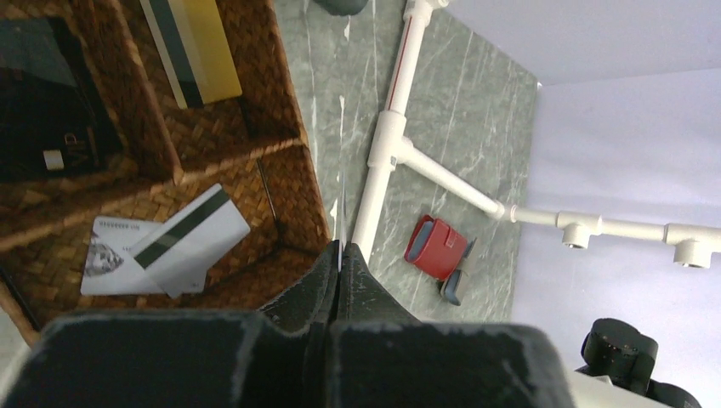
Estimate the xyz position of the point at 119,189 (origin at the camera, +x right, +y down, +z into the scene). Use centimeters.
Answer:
(-15.0, -1.1, 22.7)

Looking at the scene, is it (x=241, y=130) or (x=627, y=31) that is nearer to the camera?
(x=241, y=130)

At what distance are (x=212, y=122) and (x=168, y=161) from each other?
0.10 metres

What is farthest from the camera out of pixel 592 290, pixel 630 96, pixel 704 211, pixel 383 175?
pixel 592 290

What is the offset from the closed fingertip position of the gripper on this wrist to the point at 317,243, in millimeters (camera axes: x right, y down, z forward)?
(-30, 15, 167)

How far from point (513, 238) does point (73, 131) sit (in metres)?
0.81

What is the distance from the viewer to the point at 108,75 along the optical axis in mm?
231

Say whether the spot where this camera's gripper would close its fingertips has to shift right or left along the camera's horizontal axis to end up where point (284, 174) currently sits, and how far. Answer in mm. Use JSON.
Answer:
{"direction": "left", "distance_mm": 58}

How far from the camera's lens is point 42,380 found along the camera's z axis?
0.100 feet

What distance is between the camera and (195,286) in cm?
30.3

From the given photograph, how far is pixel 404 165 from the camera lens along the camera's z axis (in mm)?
498

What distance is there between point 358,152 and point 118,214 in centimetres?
25.2

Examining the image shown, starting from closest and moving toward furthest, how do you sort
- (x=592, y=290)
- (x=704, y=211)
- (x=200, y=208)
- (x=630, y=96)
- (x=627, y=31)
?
(x=200, y=208) → (x=627, y=31) → (x=704, y=211) → (x=630, y=96) → (x=592, y=290)

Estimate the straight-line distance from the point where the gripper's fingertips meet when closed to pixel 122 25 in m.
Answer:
0.16

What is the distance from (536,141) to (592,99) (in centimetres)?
14.0

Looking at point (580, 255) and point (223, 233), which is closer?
point (223, 233)

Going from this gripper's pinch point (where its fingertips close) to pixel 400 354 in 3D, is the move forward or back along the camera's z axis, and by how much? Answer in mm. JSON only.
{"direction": "back", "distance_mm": 117}

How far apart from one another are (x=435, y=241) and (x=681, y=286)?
1.836 ft

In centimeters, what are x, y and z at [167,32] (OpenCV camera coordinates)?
(-14.0, -12.7, 26.5)

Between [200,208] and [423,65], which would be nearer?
[200,208]

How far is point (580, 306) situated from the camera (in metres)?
0.82

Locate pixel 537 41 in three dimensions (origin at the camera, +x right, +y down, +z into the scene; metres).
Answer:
(0.306, -0.283, 0.625)

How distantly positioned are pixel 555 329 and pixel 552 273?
13.2cm

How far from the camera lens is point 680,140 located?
0.70 m

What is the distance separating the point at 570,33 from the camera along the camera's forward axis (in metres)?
0.59

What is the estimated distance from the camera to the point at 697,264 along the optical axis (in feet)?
1.64

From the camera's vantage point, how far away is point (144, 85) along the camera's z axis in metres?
0.19
